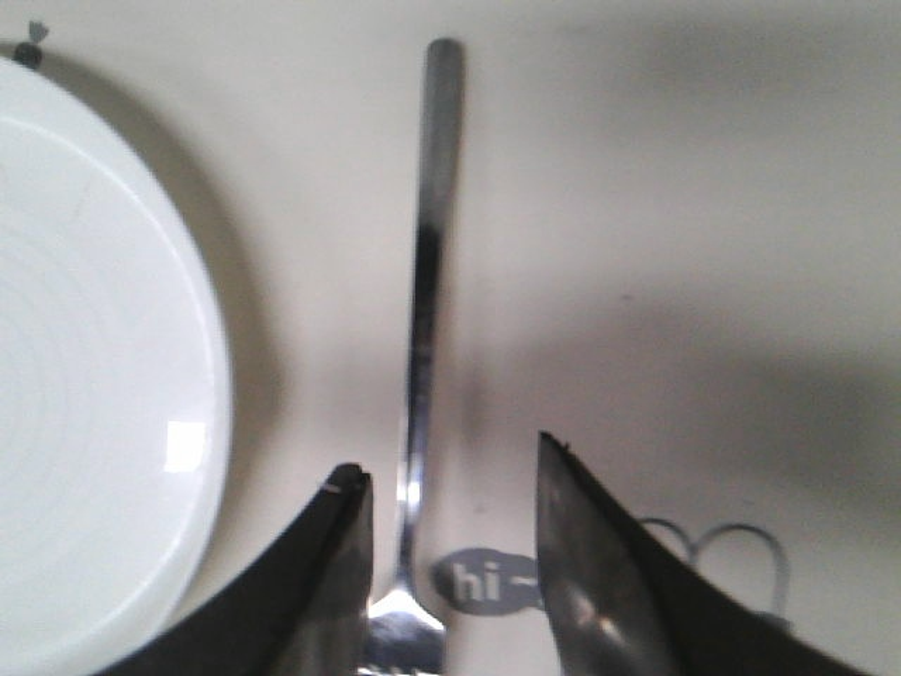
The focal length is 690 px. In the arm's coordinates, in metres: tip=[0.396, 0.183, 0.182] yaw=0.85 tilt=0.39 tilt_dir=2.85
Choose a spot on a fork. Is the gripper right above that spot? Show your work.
Fork: at (404, 640)
Going straight down, the gripper lands at: (503, 443)
Error right in the image ≈ -0.024 m
Error up in the image ≈ -0.046 m
Image right, in the arm's axes = (cos(yaw), sin(yaw)) = (cos(0.85), sin(0.85)) = (0.660, 0.751)
Image up, in the arm's axes = (-sin(yaw), cos(yaw)) = (-0.751, 0.660)
Move = error right × image right + error up × image up = -0.024 × (0.660, 0.751) + (-0.046) × (-0.751, 0.660) = (0.019, -0.048) m
Goal = tip + move = (0.396, 0.183) + (0.019, -0.048) = (0.415, 0.135) m
Length of the move = √(0.019² + (-0.048)²) = 0.052 m
Lined up (within 0.02 m)? 0.052 ≥ 0.02, so no
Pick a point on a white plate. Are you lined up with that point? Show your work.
White plate: at (117, 387)
Going straight down, the gripper lands at: (503, 443)
Error right in the image ≈ -0.102 m
Error up in the image ≈ 0.016 m
Image right, in the arm's axes = (cos(yaw), sin(yaw)) = (cos(0.85), sin(0.85)) = (0.660, 0.751)
Image up, in the arm's axes = (-sin(yaw), cos(yaw)) = (-0.751, 0.660)
Move = error right × image right + error up × image up = -0.102 × (0.660, 0.751) + 0.016 × (-0.751, 0.660) = (-0.079, -0.066) m
Goal = tip + move = (0.396, 0.183) + (-0.079, -0.066) = (0.317, 0.117) m
Length of the move = √((-0.079)² + (-0.066)²) = 0.103 m
Lined up (within 0.02 m)? 0.103 ≥ 0.02, so no
